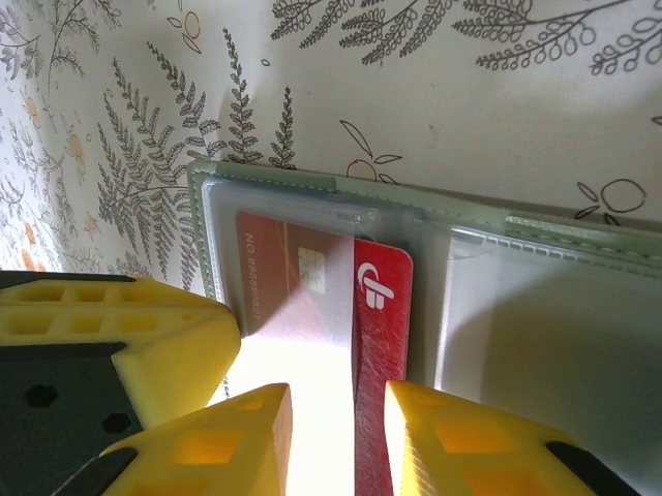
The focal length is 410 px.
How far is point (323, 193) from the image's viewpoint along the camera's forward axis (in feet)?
0.329

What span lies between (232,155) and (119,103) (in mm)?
73

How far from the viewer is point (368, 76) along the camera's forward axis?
0.088 m

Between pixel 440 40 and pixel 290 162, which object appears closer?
pixel 440 40

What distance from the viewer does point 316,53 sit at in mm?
95

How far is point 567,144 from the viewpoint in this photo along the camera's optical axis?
68mm

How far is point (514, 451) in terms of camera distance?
0.061 meters

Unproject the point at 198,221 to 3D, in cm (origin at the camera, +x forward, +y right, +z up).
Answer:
(15.0, -5.1, 1.0)

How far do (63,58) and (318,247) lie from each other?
17.4cm

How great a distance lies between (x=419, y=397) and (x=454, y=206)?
0.127 feet

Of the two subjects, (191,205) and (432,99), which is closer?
(432,99)

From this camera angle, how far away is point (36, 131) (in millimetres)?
240

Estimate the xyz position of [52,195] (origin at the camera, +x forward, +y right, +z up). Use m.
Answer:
(0.258, -0.182, 0.033)

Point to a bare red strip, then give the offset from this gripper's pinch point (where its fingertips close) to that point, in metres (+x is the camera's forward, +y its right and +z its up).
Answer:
[379,310], offset (-0.003, 0.009, 0.022)

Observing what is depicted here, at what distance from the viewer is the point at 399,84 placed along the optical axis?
3.29 inches

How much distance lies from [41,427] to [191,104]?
0.324 feet

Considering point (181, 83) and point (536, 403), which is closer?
point (536, 403)

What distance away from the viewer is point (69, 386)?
0.290ft
